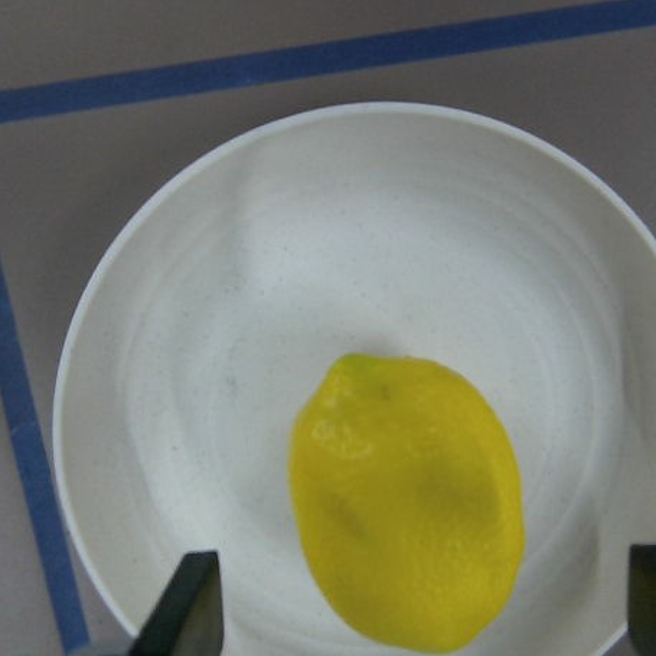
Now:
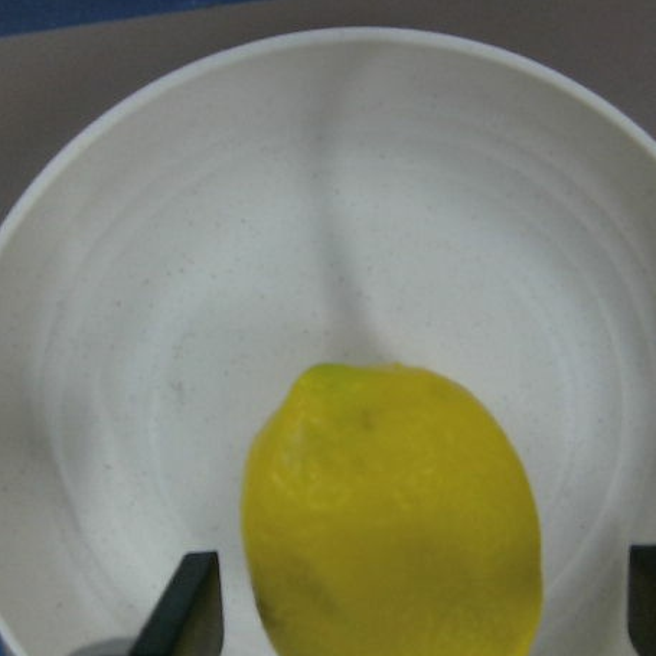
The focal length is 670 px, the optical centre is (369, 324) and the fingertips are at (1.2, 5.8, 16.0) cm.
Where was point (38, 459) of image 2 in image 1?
[120, 440]
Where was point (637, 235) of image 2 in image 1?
[599, 258]
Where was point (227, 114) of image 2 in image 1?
[275, 167]
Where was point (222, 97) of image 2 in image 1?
[272, 155]
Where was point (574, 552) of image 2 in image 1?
[557, 523]
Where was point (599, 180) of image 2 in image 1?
[566, 215]
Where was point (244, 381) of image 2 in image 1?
[285, 377]
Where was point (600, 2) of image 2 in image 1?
[564, 77]
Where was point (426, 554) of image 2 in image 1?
[432, 489]
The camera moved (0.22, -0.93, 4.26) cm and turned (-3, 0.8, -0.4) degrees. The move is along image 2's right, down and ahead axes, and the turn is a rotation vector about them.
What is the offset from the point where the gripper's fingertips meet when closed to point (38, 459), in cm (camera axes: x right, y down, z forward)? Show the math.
In image 1: (120, 440)
Lens distortion: small
Without the rotation = (120, 440) rotated by (3, -0.8, 0.4) degrees = (111, 403)
Parallax in x = 111 - 38 = 73 px
Pixels from centre = 111 - 369 = -258 px
Depth = (focal length * move right - pixels from centre * move ahead) / parallax = (670 * 0.22 - (-258) * 4.26) / 73 = (147.4 - (-1099.08)) / 73 = 1246.48 / 73 = 17.1 cm
Right of the camera = (x - centre x) * depth / focal length = (38 - 369) * 17.1 / 670 = -8.4 cm
Down from the camera = (y - centre y) * depth / focal length = (459 - 324) * 17.1 / 670 = 3.4 cm
From the fingertips = (right, down, depth) - fingertips = (-8.4, 3.4, 17.1) - (1.2, 5.8, 16.0) = (-9.6, -2.4, 1.1) cm
Is that point where the fingertips would close? no
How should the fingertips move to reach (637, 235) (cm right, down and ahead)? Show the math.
In image 1: (599, 258)
Lens distortion: small
Without the rotation = (599, 258) rotated by (3, -0.8, 0.4) degrees = (591, 224)
Parallax in x = 591 - 637 = -46 px
Pixels from centre = 591 - 369 = 222 px
Depth = (focal length * move right - pixels from centre * move ahead) / parallax = (670 * 0.22 - 222 * 4.26) / (-46) = (147.4 - 945.72) / (-46) = -798.32 / (-46) = 17.4 cm
Right of the camera = (x - centre x) * depth / focal length = (637 - 369) * 17.4 / 670 = 7.0 cm
Down from the camera = (y - centre y) * depth / focal length = (235 - 324) * 17.4 / 670 = -2.3 cm
From the fingertips = (right, down, depth) - fingertips = (7.0, -2.3, 17.4) - (1.2, 5.8, 16.0) = (5.8, -8.1, 1.4) cm
Is that point where the fingertips would close? no
